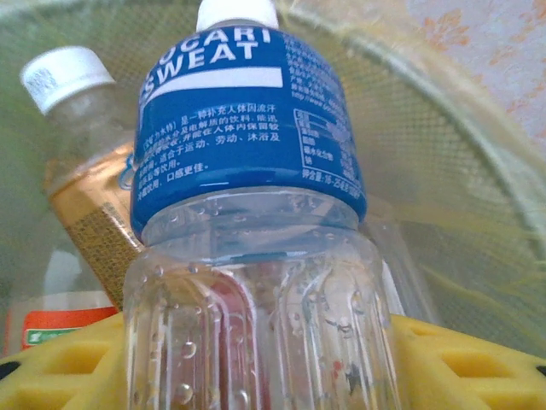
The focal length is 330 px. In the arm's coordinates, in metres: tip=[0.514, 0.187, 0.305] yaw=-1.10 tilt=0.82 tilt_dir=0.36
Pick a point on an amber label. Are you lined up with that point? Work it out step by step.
Amber label: at (81, 184)
Where the gripper would land if lowered vertically: (277, 327)
Error right in the image: about -0.069 m
Error up in the image: about 0.047 m
Image right, in the arm's axes = (cos(yaw), sin(yaw)) = (cos(-1.10), sin(-1.10)) = (0.454, -0.891)
Image up, in the arm's axes = (-sin(yaw), cos(yaw)) = (0.891, 0.454)
Move = error right * image right + error up * image up = -0.069 * (0.454, -0.891) + 0.047 * (0.891, 0.454) = (0.011, 0.083) m
New position = tip + move = (0.514, 0.187) + (0.011, 0.083) = (0.525, 0.270) m
Length of the move = sqrt(0.011^2 + 0.083^2) = 0.084 m
Lined up (within 0.02 m)? 0.084 >= 0.02, so no
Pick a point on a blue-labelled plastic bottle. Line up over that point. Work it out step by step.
Blue-labelled plastic bottle: at (247, 145)
Where the gripper would land if lowered vertically: (277, 327)
Error right in the image: about -0.011 m
Error up in the image: about 0.034 m
Image right, in the arm's axes = (cos(yaw), sin(yaw)) = (cos(-1.10), sin(-1.10)) = (0.454, -0.891)
Image up, in the arm's axes = (-sin(yaw), cos(yaw)) = (0.891, 0.454)
Move = error right * image right + error up * image up = -0.011 * (0.454, -0.891) + 0.034 * (0.891, 0.454) = (0.025, 0.025) m
New position = tip + move = (0.514, 0.187) + (0.025, 0.025) = (0.539, 0.212) m
Length of the move = sqrt(0.025^2 + 0.025^2) = 0.035 m
Lined up before moving (within 0.02 m)? 0.035 >= 0.02, so no
